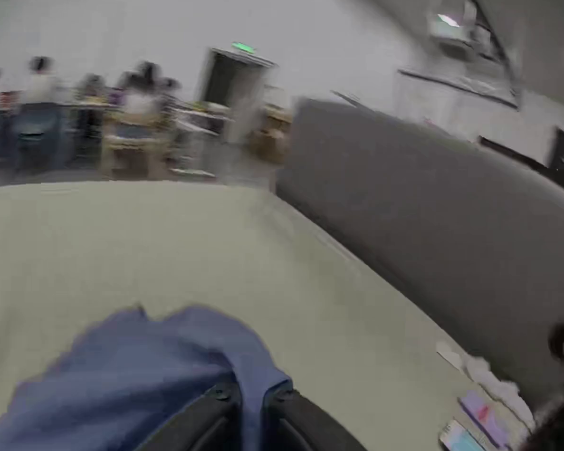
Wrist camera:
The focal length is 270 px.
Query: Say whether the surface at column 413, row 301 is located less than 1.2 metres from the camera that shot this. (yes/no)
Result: yes
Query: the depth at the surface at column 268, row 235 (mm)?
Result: 907
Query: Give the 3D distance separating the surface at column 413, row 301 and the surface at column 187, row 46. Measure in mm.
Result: 6078
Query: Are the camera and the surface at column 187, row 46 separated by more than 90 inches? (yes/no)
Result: yes
